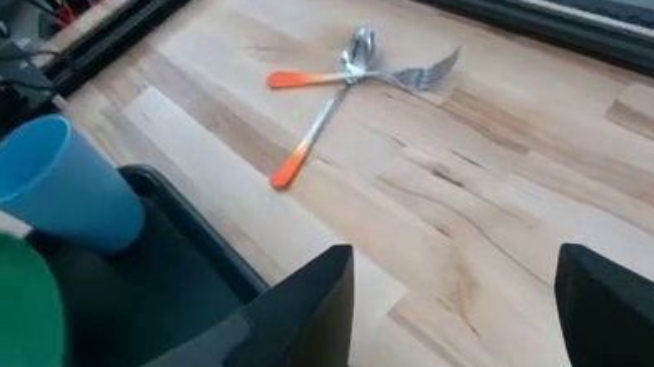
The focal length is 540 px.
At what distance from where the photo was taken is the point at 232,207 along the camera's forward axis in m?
0.460

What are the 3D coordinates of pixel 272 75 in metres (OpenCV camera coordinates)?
(-0.051, -0.106, 0.549)

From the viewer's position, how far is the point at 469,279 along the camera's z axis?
13.08 inches

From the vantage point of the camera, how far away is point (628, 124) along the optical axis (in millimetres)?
348

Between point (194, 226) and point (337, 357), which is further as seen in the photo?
point (194, 226)

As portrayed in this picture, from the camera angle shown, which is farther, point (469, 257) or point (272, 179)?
point (272, 179)

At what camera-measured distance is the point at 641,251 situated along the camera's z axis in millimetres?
295

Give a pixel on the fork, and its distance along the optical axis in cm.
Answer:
[407,74], 46.7 cm

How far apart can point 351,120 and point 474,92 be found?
0.348ft

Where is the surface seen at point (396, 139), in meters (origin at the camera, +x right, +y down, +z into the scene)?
(0.056, -0.035, 0.429)

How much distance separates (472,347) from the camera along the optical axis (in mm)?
307

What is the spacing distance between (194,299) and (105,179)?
119mm

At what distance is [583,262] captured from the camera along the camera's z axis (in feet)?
0.295

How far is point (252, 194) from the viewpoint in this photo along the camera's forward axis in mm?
460

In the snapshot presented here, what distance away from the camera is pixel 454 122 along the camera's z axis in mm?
414

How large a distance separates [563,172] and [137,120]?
436 mm

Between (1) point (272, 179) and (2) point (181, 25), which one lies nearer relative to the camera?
(1) point (272, 179)

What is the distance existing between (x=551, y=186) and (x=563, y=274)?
0.875 feet
